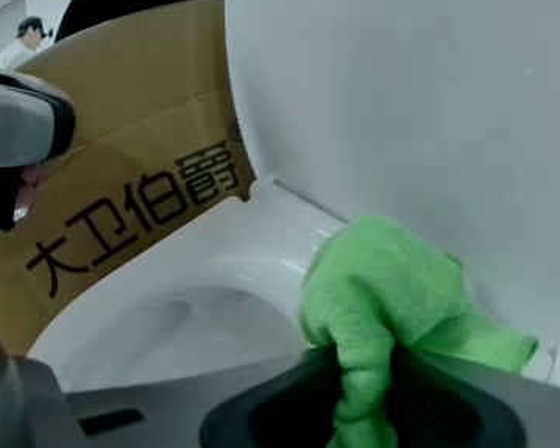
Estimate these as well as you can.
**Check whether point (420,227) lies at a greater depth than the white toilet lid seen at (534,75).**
Yes

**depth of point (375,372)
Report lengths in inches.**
Around 3.3 in

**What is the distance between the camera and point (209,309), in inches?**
Around 11.3 in

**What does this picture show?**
A gripper holds a green cloth over a white toilet, with a cardboard box printed with black Chinese characters behind it and a person in a dark cap in the background.

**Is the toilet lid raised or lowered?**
The toilet lid is raised.

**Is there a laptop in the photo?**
No, there isn't one.

